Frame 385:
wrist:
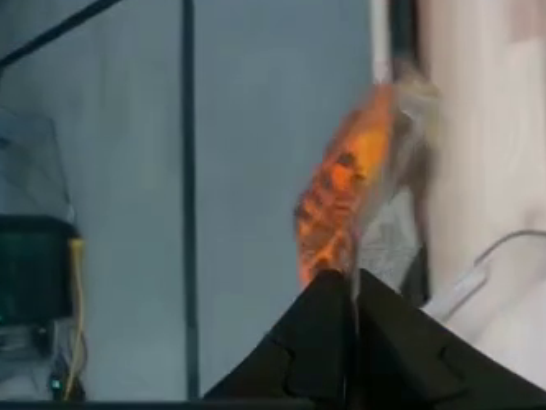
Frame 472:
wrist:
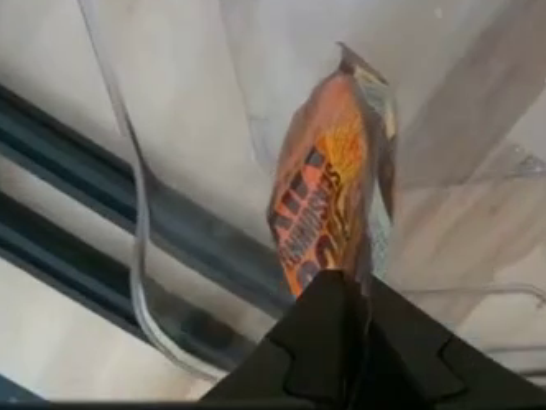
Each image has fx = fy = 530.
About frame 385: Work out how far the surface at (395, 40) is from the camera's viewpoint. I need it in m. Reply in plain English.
The surface at (395, 40) lies at roughly 0.44 m from the camera.
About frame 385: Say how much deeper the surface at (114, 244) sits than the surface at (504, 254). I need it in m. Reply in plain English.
The surface at (114, 244) is farther from the camera than the surface at (504, 254) by 2.11 m.
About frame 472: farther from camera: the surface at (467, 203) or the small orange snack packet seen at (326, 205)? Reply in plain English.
Measured from the camera, the farther of the surface at (467, 203) and the small orange snack packet seen at (326, 205) is the surface at (467, 203).
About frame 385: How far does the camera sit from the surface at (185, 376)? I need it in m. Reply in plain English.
From the lens, the surface at (185, 376) is about 2.09 m away.
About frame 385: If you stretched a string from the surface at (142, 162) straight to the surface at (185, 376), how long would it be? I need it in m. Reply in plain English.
The surface at (142, 162) and the surface at (185, 376) sit about 0.92 m from each other.
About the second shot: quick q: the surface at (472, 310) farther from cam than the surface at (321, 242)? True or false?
true
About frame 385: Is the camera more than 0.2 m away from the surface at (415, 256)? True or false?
true
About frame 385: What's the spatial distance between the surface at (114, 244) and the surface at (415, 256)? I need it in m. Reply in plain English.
The real-world distance between the surface at (114, 244) and the surface at (415, 256) is approximately 2.23 m.
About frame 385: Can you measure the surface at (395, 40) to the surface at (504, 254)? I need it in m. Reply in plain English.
Measured point to point, the surface at (395, 40) and the surface at (504, 254) are 0.19 m apart.
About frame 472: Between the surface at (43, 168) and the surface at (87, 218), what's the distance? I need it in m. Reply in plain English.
As the crow flies, the surface at (43, 168) to the surface at (87, 218) is 0.04 m.
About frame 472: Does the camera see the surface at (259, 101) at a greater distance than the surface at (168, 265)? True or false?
false
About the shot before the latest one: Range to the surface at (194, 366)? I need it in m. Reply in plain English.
The surface at (194, 366) appears at a camera distance of 2.04 m.
